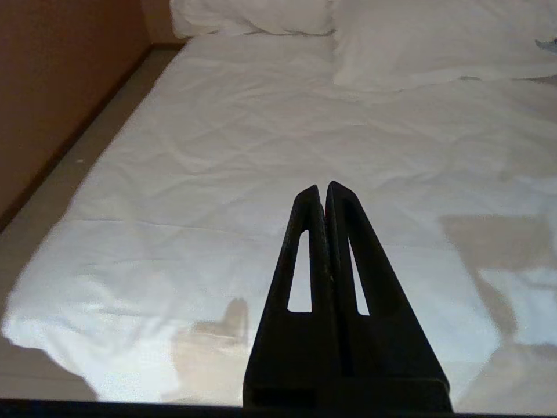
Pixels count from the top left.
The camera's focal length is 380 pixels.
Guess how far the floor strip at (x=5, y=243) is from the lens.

137.2 cm

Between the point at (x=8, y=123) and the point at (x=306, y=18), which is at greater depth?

the point at (x=8, y=123)

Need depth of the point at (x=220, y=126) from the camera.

79.1 cm

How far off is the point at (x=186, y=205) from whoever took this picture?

62.7 cm

